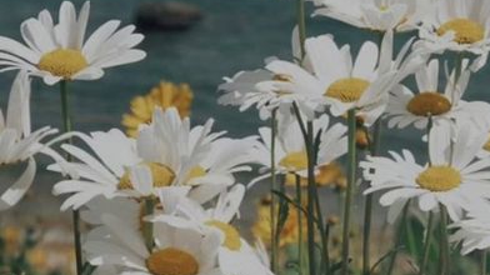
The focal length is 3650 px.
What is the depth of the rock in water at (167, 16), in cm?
1335.2
